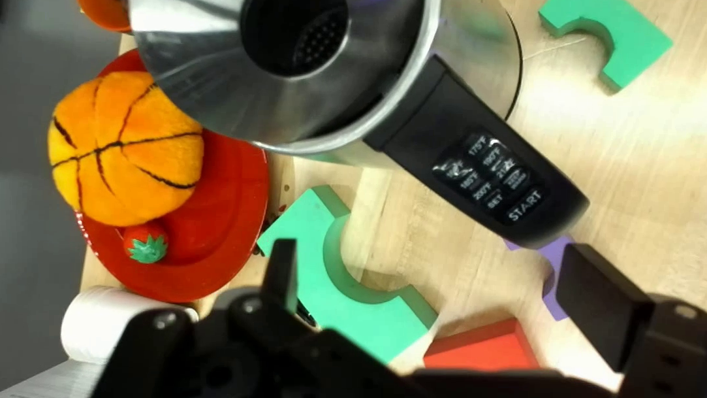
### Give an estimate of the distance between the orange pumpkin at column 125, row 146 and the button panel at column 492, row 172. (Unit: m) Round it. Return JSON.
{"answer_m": 0.32}

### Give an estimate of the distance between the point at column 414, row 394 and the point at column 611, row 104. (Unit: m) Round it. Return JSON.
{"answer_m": 0.33}

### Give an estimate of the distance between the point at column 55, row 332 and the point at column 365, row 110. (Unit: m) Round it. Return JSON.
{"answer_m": 2.28}

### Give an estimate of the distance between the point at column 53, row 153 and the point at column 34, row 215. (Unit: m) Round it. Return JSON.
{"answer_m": 1.91}

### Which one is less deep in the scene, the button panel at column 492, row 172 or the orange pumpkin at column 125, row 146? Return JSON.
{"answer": "button panel"}

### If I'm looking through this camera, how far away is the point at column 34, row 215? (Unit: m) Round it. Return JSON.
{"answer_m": 1.98}

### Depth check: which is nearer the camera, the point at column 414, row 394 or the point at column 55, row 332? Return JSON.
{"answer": "point at column 414, row 394"}

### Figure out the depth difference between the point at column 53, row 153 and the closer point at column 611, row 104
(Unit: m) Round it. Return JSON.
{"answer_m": 0.07}

